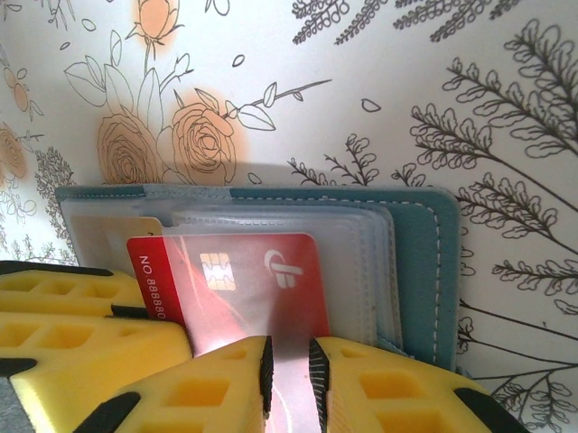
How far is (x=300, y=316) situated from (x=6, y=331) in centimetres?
7.2

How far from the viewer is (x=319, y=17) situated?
7.2 cm

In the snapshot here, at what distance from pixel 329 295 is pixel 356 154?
35 mm

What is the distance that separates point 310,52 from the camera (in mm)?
76

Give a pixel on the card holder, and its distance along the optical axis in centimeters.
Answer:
(424, 271), 7.6 centimeters

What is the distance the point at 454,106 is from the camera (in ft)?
0.210

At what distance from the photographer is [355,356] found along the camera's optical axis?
0.250ft

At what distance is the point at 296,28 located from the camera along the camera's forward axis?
0.248 ft

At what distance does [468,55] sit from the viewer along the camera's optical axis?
0.060m

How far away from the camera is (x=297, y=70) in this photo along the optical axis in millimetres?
79

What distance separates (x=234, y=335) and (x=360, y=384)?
0.171ft

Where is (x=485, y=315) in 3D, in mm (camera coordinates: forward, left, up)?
(73, -41, -21)

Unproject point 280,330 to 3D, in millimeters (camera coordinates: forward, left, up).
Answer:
(98, 3, -32)

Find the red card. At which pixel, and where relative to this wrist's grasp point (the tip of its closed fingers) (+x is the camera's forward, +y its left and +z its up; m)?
(237, 280), offset (0.006, 0.016, 0.018)

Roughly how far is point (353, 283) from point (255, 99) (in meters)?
0.051

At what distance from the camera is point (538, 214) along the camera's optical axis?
0.204ft

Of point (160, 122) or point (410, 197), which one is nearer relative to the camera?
point (410, 197)

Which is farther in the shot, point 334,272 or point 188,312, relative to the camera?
point 188,312
